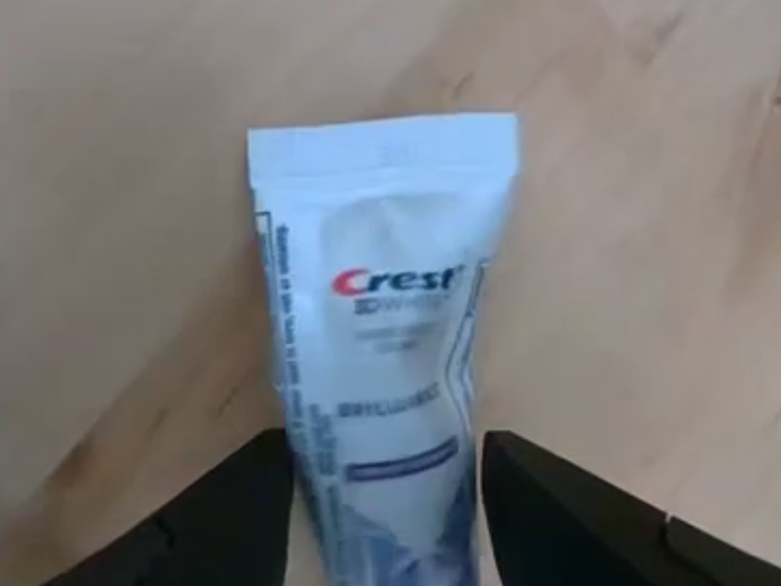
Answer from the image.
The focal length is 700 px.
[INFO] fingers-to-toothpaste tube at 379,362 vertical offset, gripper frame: up: 2.0 centimetres
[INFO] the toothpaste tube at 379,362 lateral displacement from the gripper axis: left: 0.3 centimetres
